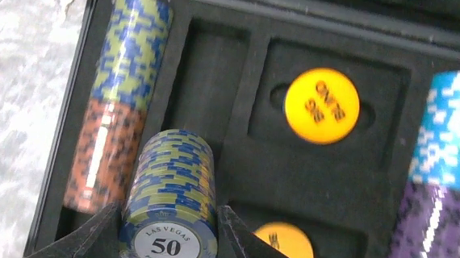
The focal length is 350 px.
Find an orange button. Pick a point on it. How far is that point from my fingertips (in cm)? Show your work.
Where the fingertips would meet: pixel (168, 212), depth ≈ 14.9 cm
Orange button: pixel (322, 97), depth ≈ 23.3 cm
Ahead = object depth - fingertip depth = 23.3 - 14.9 = 8.4 cm
Right of the fingertips ≈ 9.9 cm
Down from the fingertips ≈ -6.6 cm
Total distance = sqrt(ahead^2 + right^2 + down^2) = sqrt(8.4^2 + 9.9^2 + (-6.6)^2) = 14.6 cm
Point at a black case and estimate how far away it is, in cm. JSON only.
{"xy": [393, 29], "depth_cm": 22.0}
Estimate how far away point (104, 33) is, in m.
0.224
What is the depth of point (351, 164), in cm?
21.8
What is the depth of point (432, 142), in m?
0.207
